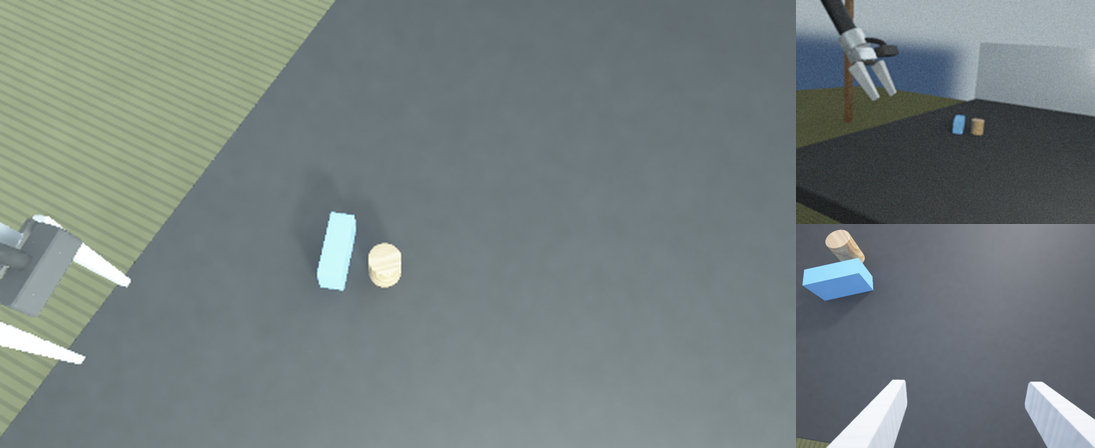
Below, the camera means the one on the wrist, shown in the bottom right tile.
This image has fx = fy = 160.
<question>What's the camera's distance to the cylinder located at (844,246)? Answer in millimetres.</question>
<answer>221 millimetres.</answer>
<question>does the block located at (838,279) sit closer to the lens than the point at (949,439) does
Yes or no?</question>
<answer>No.</answer>
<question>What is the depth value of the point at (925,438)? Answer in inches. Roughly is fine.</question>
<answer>7 inches.</answer>
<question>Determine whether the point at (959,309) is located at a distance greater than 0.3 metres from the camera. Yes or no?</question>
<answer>No.</answer>
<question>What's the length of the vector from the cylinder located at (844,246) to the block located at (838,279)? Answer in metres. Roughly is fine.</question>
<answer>0.05 metres.</answer>
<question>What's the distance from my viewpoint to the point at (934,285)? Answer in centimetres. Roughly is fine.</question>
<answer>24 centimetres.</answer>
